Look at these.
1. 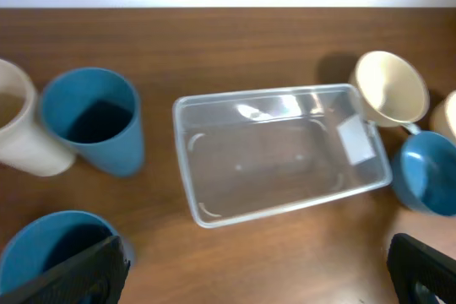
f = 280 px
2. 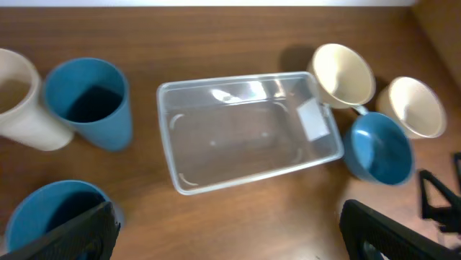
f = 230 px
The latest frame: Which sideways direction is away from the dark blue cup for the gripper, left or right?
right
